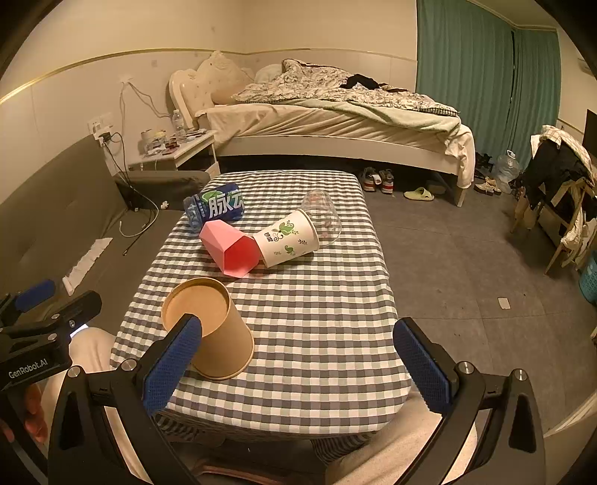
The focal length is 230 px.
> Scanning the photo from top to bottom, which of the blue bottle near (222, 202) or the brown paper cup near (224, 352) would you reach last?
A. the blue bottle
B. the brown paper cup
B
> If the photo is cropped starting at the upper edge, would the brown paper cup near (224, 352) be removed before the blue bottle near (222, 202)?
A. yes
B. no
B
> If the arm drove the camera straight at either of the blue bottle near (222, 202) or the brown paper cup near (224, 352) at the same speed, which would leave less time to stop before impact?
A. the blue bottle
B. the brown paper cup
B
